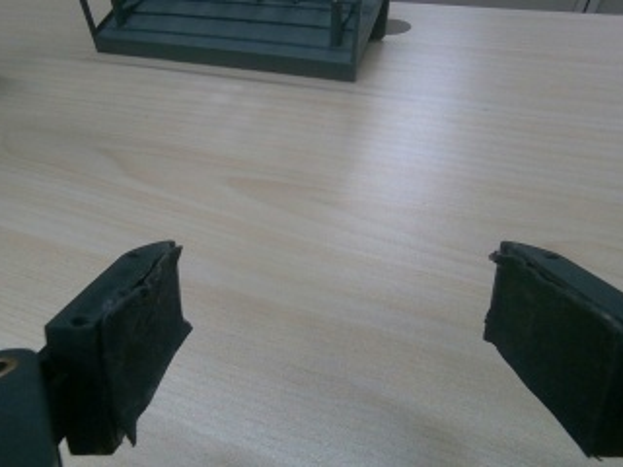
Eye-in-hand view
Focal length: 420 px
[request] Along the viewing direction, how far away is point [277, 257] (centimetres)? Format: JSON
[reply] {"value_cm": 17.3}
[request] Give the depth of point [248, 236] relative to the camera. Answer in centimetres. Format: JSON
[reply] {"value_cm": 18.2}
[request] How far off is point [51, 71] from whoever took this picture (centimetres)? Format: JSON
[reply] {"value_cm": 32.4}
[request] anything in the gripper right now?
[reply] nothing, the jaws are open and empty
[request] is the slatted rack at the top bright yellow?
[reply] no, it's dark, greenish-black
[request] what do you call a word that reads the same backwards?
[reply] a palindrome
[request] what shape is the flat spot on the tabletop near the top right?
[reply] It looks round, seen as an oval from this angle.
[request] From the camera, how far is the basket @ [234, 30] (centimetres)? Format: JSON
[reply] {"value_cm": 32.3}
